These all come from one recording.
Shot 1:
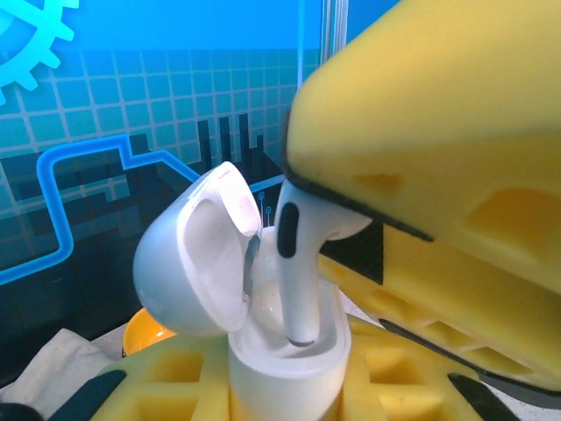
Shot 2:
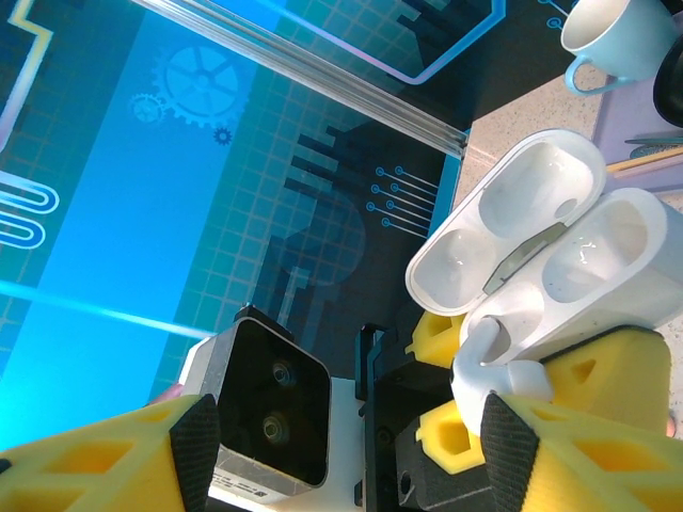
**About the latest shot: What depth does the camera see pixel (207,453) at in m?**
About 0.087 metres.

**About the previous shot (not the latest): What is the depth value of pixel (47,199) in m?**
About 0.428 metres.

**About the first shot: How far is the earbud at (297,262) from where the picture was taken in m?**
About 0.048 metres.

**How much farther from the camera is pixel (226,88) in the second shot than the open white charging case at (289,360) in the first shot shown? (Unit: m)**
0.657 metres.

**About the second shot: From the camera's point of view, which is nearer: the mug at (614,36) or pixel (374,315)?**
The mug at (614,36).

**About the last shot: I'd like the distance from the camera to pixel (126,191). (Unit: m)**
About 0.646 metres.

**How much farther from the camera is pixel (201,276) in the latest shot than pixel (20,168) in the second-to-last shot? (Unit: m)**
0.282 metres.

